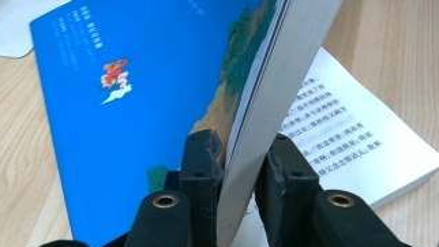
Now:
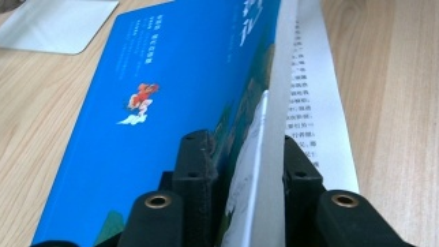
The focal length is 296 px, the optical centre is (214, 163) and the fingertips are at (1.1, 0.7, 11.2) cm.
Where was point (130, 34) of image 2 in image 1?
[59, 32]
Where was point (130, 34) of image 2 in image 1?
[59, 32]
